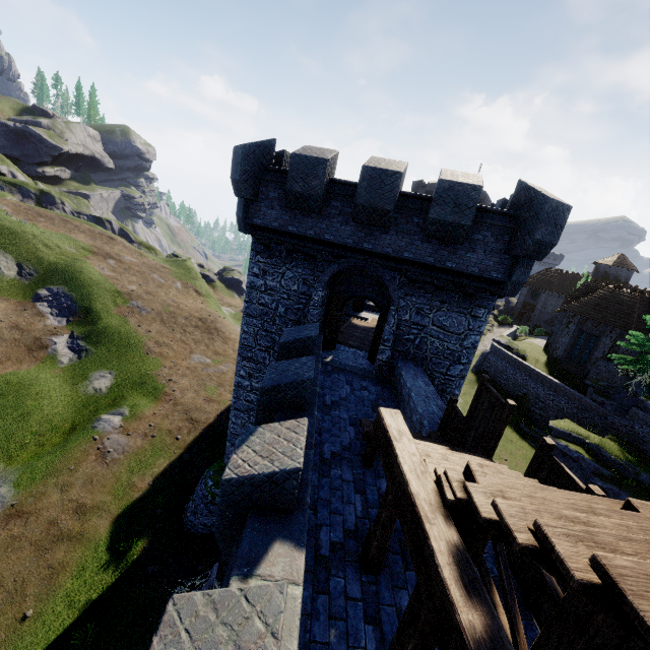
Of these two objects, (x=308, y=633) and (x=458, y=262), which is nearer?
(x=308, y=633)

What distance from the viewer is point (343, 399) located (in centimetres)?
1120

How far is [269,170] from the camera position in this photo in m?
12.2

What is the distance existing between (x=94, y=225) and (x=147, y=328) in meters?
25.8

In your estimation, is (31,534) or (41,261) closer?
(31,534)

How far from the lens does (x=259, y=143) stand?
11.8 metres

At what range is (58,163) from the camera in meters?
66.5

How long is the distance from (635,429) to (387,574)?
28.9 m

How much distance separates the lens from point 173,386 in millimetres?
26312

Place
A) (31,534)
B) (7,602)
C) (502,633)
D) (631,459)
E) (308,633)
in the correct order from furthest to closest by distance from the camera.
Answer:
(631,459) > (31,534) > (7,602) > (308,633) > (502,633)

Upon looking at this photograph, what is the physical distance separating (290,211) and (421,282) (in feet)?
18.4

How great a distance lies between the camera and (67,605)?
1326cm

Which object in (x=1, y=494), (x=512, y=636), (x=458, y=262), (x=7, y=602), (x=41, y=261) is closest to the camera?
(x=512, y=636)

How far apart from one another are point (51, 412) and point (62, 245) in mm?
24452

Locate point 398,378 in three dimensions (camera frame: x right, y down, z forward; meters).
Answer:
(2.74, 1.98, 12.09)

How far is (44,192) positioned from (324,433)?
65.0m

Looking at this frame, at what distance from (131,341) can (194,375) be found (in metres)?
7.20

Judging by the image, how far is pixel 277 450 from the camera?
557 cm

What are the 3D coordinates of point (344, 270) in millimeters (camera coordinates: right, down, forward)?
(853, -2341, 14000)

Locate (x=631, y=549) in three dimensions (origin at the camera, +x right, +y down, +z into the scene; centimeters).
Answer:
(166, 122, 176)

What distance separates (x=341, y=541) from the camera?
6266 millimetres

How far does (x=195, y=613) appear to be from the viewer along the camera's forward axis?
337 centimetres

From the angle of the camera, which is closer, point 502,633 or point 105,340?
point 502,633
